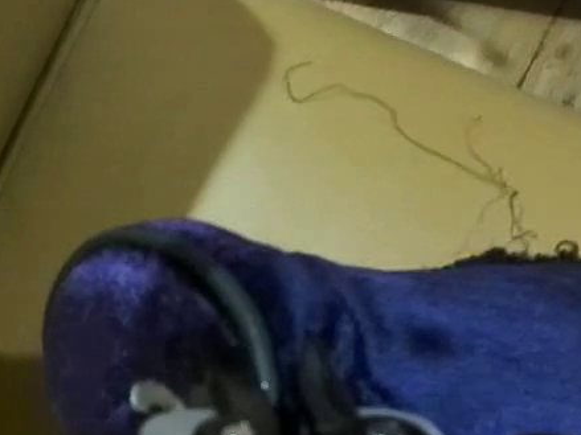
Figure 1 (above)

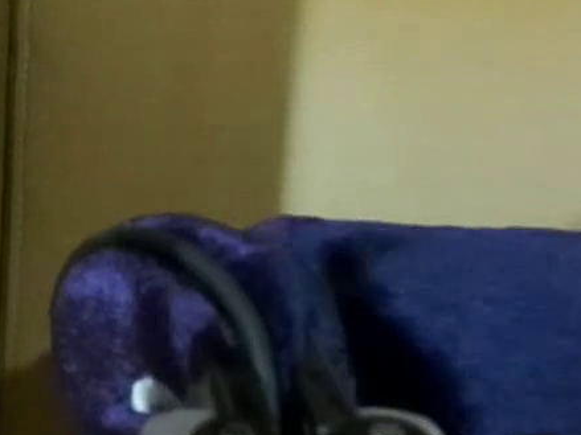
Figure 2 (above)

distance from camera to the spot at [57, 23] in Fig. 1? 43.4 centimetres
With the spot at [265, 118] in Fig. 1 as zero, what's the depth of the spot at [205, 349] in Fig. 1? -27.4 centimetres
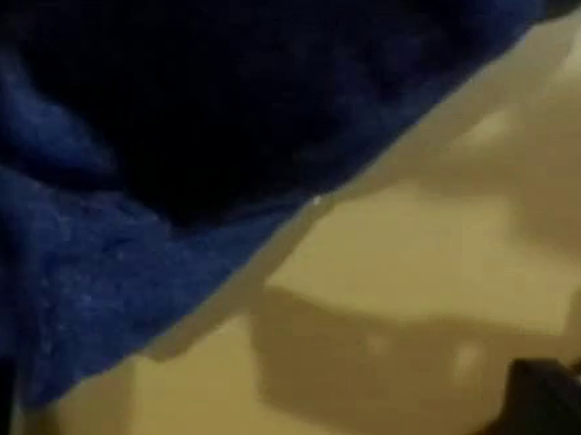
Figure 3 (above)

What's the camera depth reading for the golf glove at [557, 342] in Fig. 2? 17.6 centimetres
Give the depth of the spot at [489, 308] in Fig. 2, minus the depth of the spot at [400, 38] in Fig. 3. -3.2 centimetres
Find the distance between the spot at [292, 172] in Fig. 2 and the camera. 29.7 centimetres
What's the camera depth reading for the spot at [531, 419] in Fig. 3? 16.5 centimetres
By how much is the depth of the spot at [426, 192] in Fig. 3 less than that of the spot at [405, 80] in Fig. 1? 17.2 centimetres
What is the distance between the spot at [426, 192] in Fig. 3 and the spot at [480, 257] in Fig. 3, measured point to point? 2.5 centimetres
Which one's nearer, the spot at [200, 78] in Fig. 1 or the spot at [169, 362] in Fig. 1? the spot at [169, 362] in Fig. 1
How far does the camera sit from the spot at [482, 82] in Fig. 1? 43.6 centimetres
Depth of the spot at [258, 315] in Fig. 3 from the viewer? 26.8 centimetres
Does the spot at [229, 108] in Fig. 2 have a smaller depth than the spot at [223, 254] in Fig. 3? no
